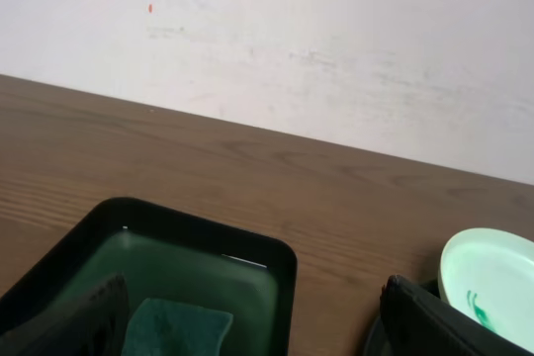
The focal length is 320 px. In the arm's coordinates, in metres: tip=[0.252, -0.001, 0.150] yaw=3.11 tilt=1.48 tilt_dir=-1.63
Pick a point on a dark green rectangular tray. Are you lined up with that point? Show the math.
Dark green rectangular tray: pixel (273, 259)
Where the gripper would land if lowered straight down: below the image
Gap right in the image ≈ 0.047 m
Gap up in the image ≈ 0.152 m
Image right, in the arm's axes = (cos(yaw), sin(yaw)) = (cos(3.11), sin(3.11)) = (-1.000, 0.032)
Image up, in the arm's axes = (-sin(yaw), cos(yaw)) = (-0.032, -1.000)
Move = gap right * image right + gap up * image up = 0.047 * (-1.000, 0.032) + 0.152 * (-0.032, -1.000) = (-0.052, -0.150) m
Goal = tip + move = (0.252, -0.001) + (-0.052, -0.150) = (0.200, -0.151) m
Length of the move = sqrt((-0.052)^2 + (-0.150)^2) = 0.159 m
Lined up (within 0.02 m)? 0.159 >= 0.02, so no
